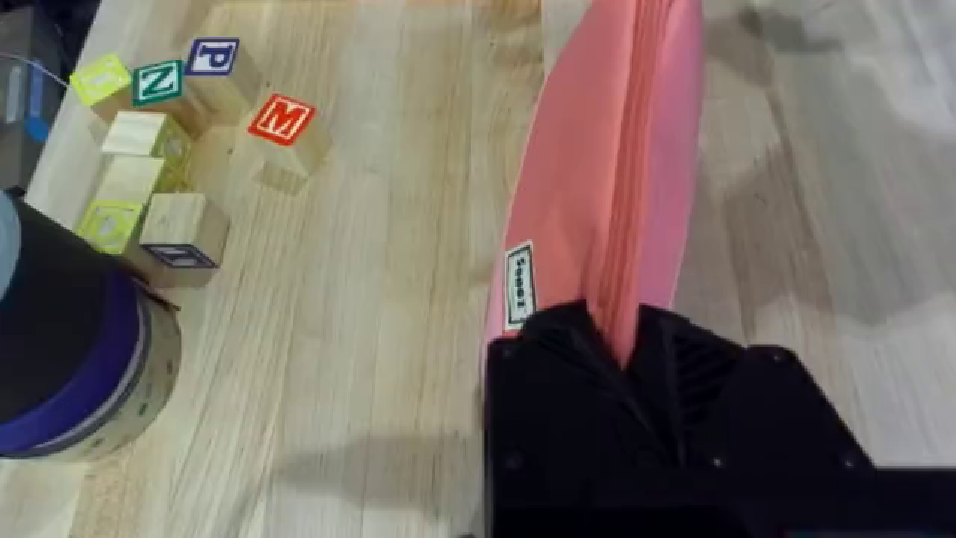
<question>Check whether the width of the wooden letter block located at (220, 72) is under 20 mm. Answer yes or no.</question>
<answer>no</answer>
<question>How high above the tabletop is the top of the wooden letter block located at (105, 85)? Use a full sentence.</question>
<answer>Measured up from the tabletop, the highest point of the wooden letter block located at (105, 85) is at 31 mm.</answer>
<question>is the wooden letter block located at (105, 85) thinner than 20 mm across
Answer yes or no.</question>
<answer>no</answer>
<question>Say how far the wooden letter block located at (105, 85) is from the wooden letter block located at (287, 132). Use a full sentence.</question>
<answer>The wooden letter block located at (105, 85) and the wooden letter block located at (287, 132) sit about 122 mm from each other.</answer>
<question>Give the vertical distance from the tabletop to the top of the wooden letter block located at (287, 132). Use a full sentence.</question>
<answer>Measured up from the tabletop, the highest point of the wooden letter block located at (287, 132) is at 31 mm.</answer>
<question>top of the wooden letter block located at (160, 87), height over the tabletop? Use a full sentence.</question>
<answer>Measured up from the tabletop, the highest point of the wooden letter block located at (160, 87) is at 30 mm.</answer>
